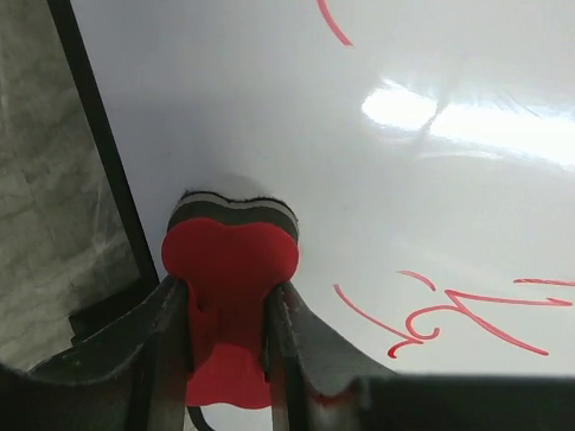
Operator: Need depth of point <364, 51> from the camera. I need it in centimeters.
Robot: 11.9cm
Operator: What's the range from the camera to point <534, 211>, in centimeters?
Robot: 14.8cm
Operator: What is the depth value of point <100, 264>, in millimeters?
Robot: 160mm
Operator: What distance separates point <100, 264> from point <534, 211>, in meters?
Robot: 0.144m
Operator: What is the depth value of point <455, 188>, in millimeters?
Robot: 141mm
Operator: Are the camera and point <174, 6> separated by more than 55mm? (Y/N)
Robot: Y
